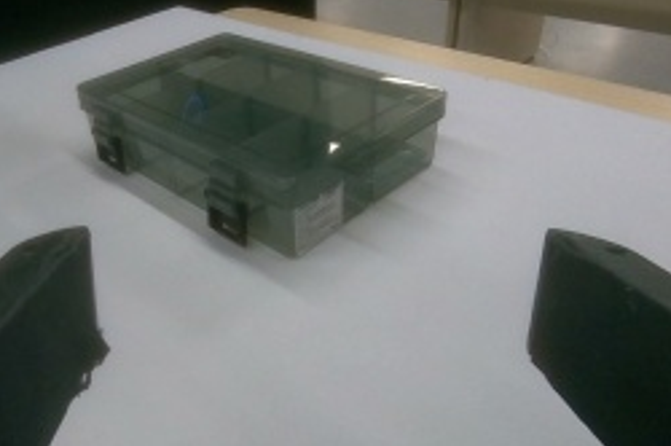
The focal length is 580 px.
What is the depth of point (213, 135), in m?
0.31
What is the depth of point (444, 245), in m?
0.29
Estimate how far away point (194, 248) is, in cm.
30.3
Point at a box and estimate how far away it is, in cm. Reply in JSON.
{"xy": [280, 132], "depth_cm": 31.5}
